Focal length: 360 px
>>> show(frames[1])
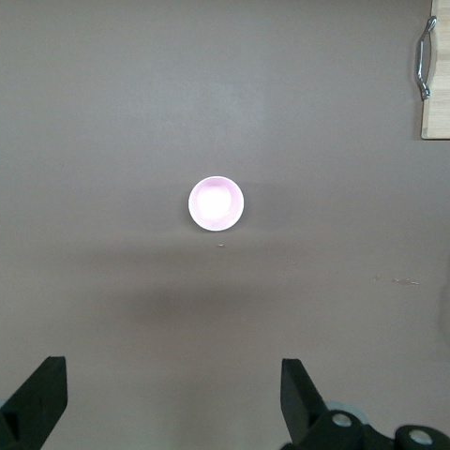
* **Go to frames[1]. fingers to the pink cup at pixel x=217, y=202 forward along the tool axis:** 16.5 inches
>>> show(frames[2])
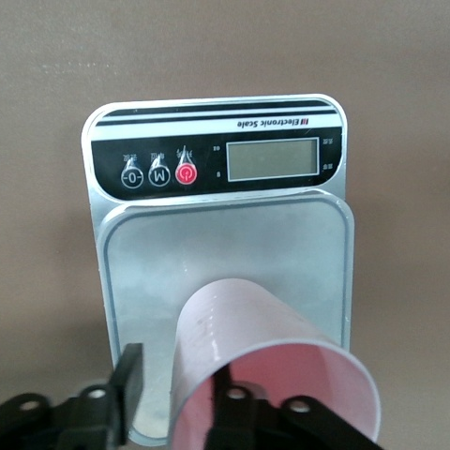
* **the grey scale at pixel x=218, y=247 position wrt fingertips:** Right: 0.8 inches, up: 1.9 inches, forward: 1.5 inches
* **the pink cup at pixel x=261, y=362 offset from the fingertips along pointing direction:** 0.9 inches
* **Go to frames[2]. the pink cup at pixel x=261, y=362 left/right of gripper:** Right
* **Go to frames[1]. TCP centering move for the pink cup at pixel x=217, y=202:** Right: 1.5 inches, up: 2.6 inches
